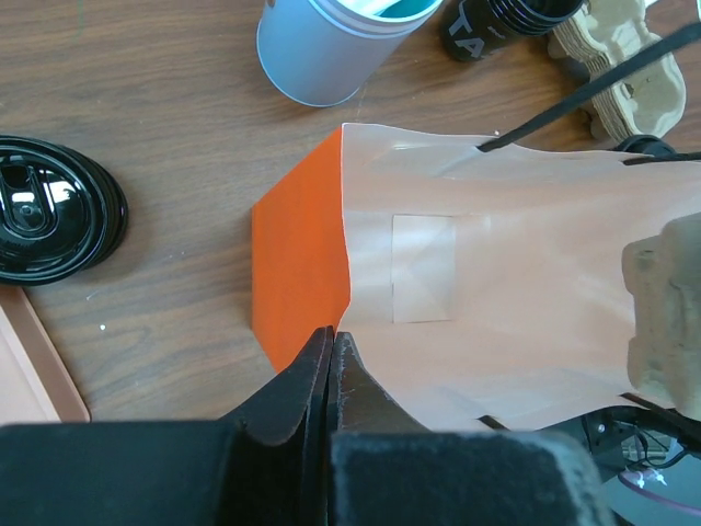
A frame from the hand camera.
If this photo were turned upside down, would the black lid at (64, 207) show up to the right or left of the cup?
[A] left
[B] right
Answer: B
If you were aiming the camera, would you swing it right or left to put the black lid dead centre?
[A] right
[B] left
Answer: B
